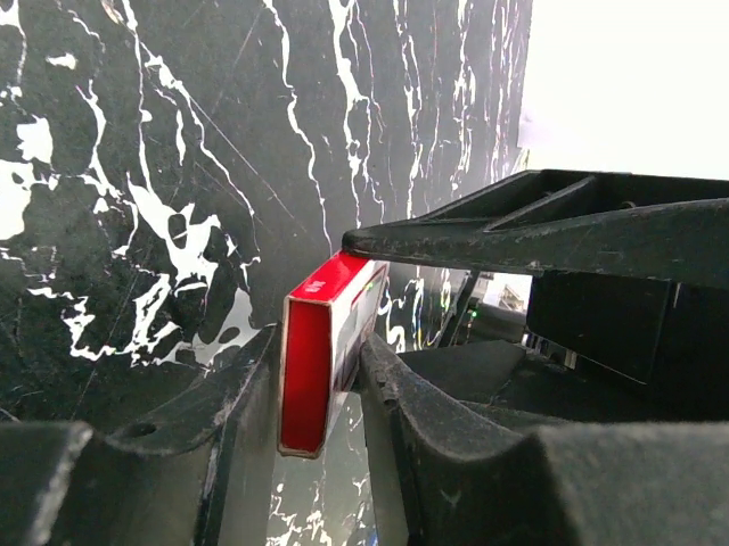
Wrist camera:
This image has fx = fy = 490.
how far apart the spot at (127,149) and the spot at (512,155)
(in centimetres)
55.7 cm
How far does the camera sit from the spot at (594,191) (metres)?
0.155 m
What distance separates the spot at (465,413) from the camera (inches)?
3.3 in
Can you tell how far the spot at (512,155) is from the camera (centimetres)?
59.9 cm
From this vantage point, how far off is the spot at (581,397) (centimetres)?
14.7 cm
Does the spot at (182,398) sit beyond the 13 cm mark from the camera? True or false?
false
